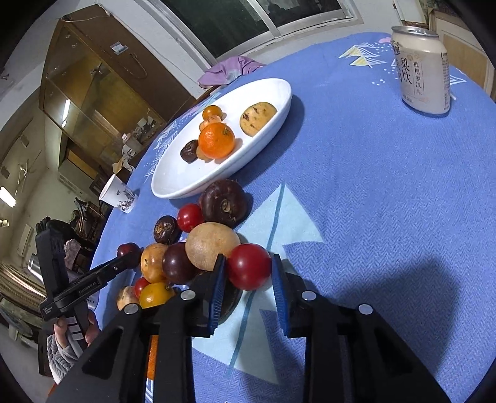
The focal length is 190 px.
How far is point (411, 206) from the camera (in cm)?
9.7
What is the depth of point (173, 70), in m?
1.09
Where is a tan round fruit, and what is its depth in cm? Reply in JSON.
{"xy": [209, 240], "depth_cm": 13.4}
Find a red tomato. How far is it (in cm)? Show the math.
Position in the image: (248, 262)
Endpoints: (249, 243), (249, 290)
Apparent size = 290 - 243 = 47 px
Actual size ~ 3.1 cm
Depth = focal length * actual size / apparent size = 190 * 3.1 / 47 = 12.5 cm
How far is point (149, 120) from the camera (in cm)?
135.7
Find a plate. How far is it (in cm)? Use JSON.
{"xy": [176, 178], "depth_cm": 29.2}
